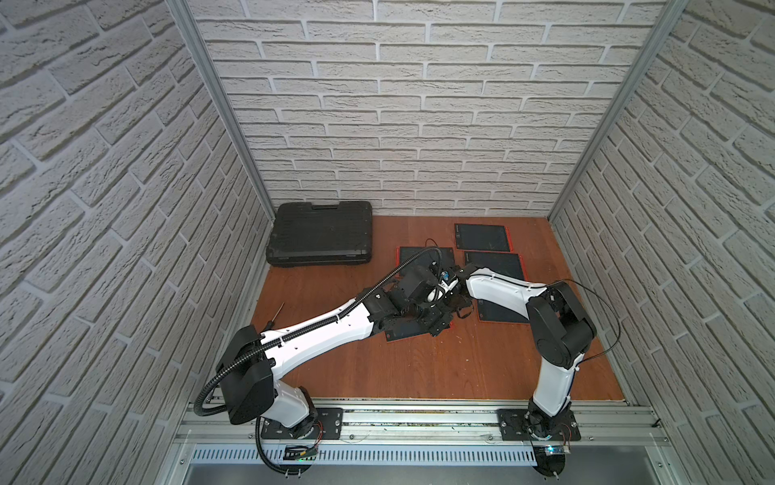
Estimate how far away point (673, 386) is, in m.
0.718
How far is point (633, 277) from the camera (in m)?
0.834
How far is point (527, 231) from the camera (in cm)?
120.4
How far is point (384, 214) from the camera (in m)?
1.262
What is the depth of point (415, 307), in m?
0.626
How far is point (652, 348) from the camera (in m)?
0.777
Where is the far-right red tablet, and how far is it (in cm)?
(483, 237), 116.1 cm
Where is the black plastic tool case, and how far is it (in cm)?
(302, 233), 106.9 cm
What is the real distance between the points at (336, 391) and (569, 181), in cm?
108.6
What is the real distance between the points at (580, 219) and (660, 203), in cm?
34.2
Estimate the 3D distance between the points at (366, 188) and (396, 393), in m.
0.742
